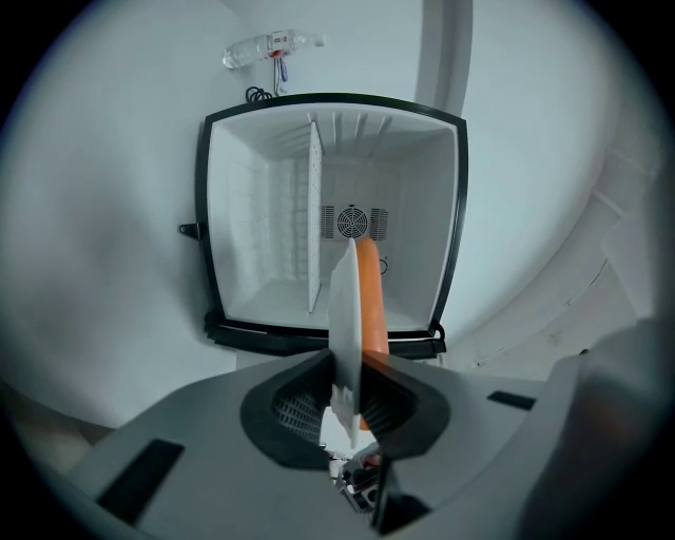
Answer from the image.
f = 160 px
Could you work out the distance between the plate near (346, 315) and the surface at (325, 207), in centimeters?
36.7 cm
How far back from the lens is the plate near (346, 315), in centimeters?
10.0 cm
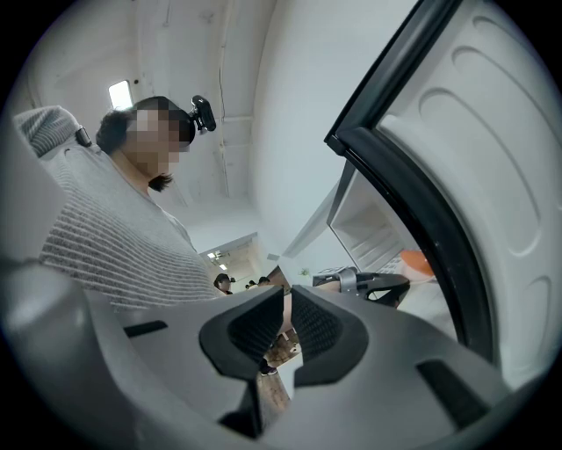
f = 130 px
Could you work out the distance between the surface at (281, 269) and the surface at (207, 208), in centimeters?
190.6 cm
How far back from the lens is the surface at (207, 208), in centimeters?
247.3 cm
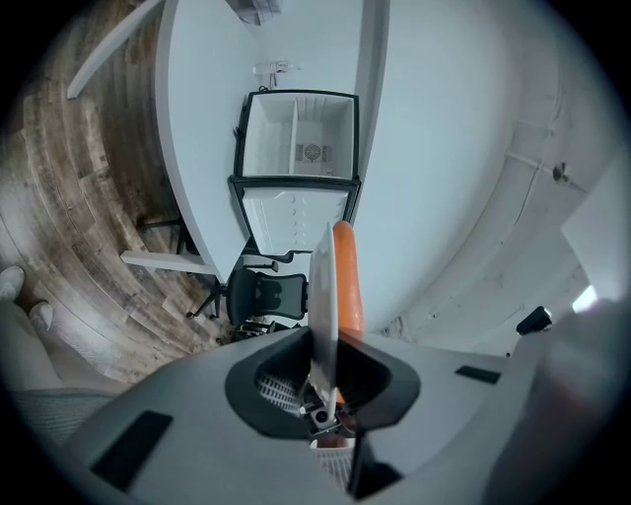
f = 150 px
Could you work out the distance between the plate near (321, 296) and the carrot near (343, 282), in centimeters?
2.6 cm
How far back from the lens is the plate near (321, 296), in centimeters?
10.2 cm
